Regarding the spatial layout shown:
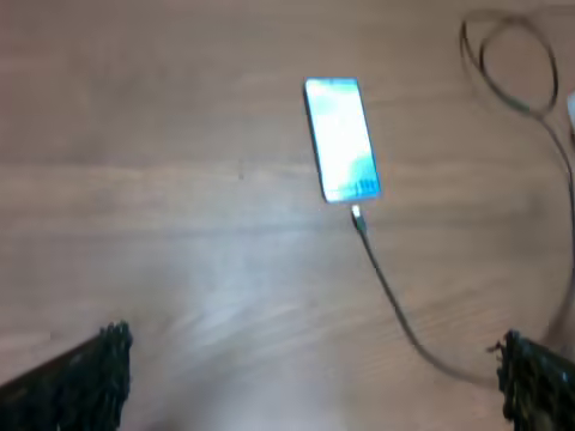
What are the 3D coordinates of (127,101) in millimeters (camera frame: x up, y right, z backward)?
(127, -177, -448)

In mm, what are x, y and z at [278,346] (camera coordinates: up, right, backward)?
(-143, -9, -427)

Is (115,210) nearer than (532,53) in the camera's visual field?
Yes

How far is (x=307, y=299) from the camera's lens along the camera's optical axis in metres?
0.445

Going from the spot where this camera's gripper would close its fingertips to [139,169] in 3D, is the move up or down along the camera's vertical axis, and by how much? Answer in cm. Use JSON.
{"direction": "up", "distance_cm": 8.4}

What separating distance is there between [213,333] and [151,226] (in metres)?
0.130

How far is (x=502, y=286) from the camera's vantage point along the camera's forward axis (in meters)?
0.511

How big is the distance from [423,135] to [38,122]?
0.461 metres

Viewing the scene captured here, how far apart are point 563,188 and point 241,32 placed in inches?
21.08

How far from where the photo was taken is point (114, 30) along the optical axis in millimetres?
463

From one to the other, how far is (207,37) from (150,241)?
26.1 cm

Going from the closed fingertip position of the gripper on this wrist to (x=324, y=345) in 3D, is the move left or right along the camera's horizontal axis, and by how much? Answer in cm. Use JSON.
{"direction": "right", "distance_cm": 3.5}

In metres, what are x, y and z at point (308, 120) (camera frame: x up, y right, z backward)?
(0.121, 0.028, -0.497)

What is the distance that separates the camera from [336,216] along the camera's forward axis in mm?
476

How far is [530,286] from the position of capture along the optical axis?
1.711ft

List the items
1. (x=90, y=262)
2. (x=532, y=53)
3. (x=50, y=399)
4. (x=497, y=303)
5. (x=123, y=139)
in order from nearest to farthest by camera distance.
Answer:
(x=50, y=399) → (x=90, y=262) → (x=123, y=139) → (x=497, y=303) → (x=532, y=53)

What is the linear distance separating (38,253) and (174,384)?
18.3 cm

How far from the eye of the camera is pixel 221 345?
0.413 m

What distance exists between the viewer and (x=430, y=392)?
45.4 cm

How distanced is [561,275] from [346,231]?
1.128 feet

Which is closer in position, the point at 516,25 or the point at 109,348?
the point at 109,348

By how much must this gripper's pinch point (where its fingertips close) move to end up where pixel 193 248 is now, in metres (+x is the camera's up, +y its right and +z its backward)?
(-0.002, -0.107, -0.334)

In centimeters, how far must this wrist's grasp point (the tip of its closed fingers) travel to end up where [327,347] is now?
36.4

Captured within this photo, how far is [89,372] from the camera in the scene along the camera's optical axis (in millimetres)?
83

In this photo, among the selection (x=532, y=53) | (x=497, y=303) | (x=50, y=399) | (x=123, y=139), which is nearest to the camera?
(x=50, y=399)

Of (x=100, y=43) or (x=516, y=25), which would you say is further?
(x=516, y=25)

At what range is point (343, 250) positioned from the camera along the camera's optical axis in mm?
468
